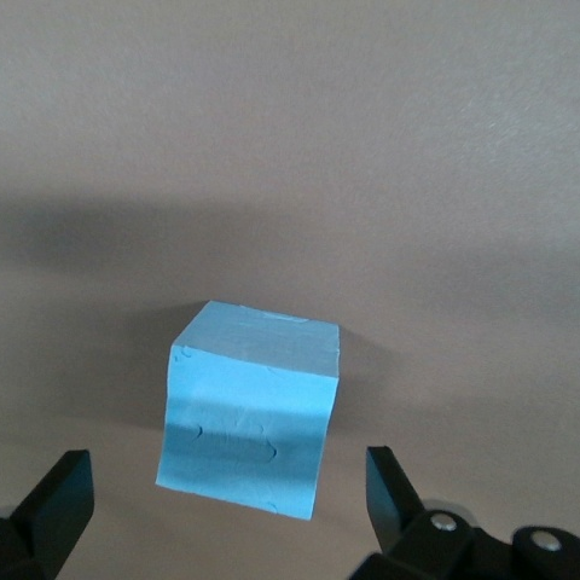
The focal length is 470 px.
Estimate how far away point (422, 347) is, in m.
0.209
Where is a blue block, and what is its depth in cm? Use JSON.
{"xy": [251, 373], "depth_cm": 15.1}
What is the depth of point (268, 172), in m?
0.201
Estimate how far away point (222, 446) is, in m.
0.156
